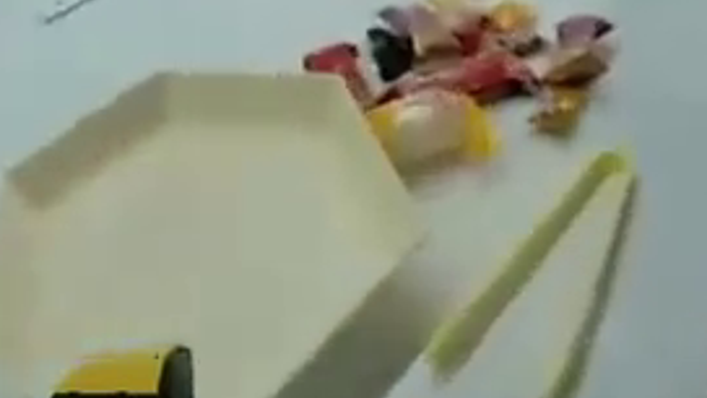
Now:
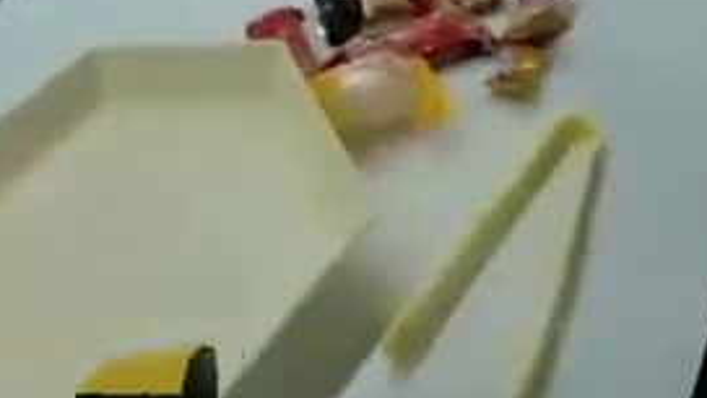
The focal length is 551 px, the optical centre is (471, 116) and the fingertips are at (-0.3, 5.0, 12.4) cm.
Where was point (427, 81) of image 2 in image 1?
[474, 117]
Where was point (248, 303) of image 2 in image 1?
[295, 312]
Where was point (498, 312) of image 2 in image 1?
[531, 329]
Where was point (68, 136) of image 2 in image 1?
[132, 150]
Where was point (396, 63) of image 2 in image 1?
[445, 99]
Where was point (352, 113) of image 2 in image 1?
[404, 145]
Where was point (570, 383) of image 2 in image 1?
[593, 396]
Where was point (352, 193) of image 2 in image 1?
[402, 216]
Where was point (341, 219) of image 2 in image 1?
[391, 239]
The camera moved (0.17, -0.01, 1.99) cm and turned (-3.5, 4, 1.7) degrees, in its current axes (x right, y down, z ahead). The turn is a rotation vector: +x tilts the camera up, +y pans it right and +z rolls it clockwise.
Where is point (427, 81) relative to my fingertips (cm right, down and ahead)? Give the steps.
Same point in image 1: (474, 117)
Lens distortion: small
Without the rotation = (474, 117) rotated by (3.5, -4, -1.7) degrees = (435, 84)
Disparity in x = 435 − 427 = 8 px, too small to triangulate
Estimated depth ≈ 25.9 cm
Right of the camera = (x − centre x) × depth / focal length = (427 − 471) × 25.9 / 551 = -2.1 cm
Down from the camera = (y − centre y) × depth / focal length = (81 − 116) × 25.9 / 551 = -1.6 cm
Offset = (right, down, depth) − fingertips = (-2.1, -1.6, 25.9) − (-0.3, 5.0, 12.4) = (-1.8, -6.6, 13.5) cm
Would the fingertips close on that exact spot? no
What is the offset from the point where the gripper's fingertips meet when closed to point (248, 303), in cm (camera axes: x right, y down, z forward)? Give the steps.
Same point in image 1: (295, 312)
Lens distortion: too large to triangulate
Estimated depth ≈ 17.9 cm
Right of the camera ≈ -8.1 cm
Down from the camera ≈ 6.7 cm
Offset = (right, down, depth) − fingertips = (-8.1, 6.7, 17.9) − (-0.3, 5.0, 12.4) = (-7.8, 1.7, 5.5) cm
Would the fingertips close on that exact spot? no
